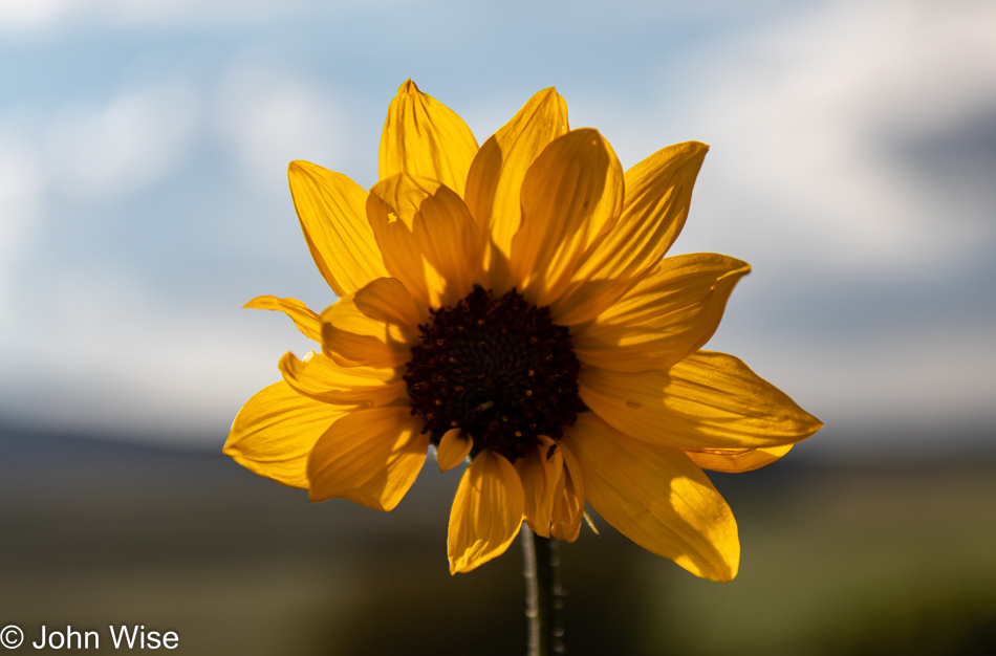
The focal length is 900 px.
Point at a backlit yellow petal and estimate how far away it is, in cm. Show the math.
Position in the image: (698, 406)
Edge pixels: (581, 391), (822, 424)
Apparent span = √((822 - 581)² + (424 - 391)²) = 243 px
Real span ≈ 4.1 cm
Distance = focal length · real span / apparent span = 900 · 4.1 / 243 = 15.2 cm
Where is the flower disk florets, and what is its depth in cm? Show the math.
Position in the image: (495, 374)
Edge pixels: (413, 349), (583, 403)
Apparent span = √((583 - 413)² + (403 - 349)²) = 178 px
Real span ≈ 3.2 cm
Distance = focal length · real span / apparent span = 900 · 3.2 / 178 = 16.2 cm
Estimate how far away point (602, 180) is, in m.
0.148
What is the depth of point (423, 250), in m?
0.153
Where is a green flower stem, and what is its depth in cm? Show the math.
Position in the image: (542, 594)
Edge pixels: (527, 526), (547, 655)
Apparent span = √((547 - 527)² + (655 - 526)²) = 131 px
Real span ≈ 2.1 cm
Distance = focal length · real span / apparent span = 900 · 2.1 / 131 = 14.4 cm
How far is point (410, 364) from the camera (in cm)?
15.9
